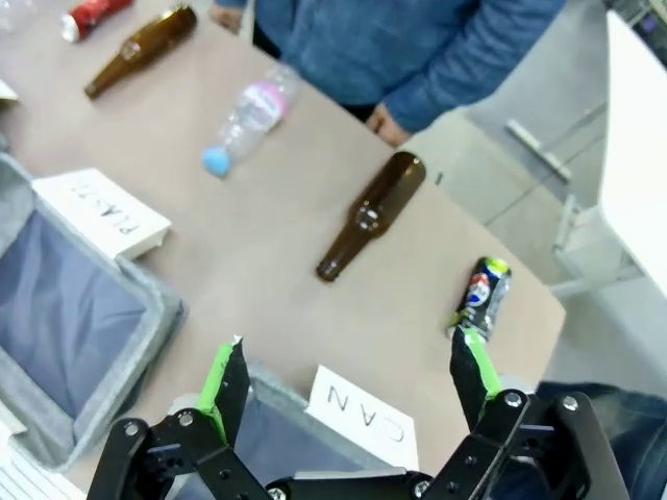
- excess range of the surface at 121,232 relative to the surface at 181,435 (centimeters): 23.0
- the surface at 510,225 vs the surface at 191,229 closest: surface at 191,229
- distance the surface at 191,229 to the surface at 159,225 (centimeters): 5.5
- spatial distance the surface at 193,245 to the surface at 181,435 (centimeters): 35.2
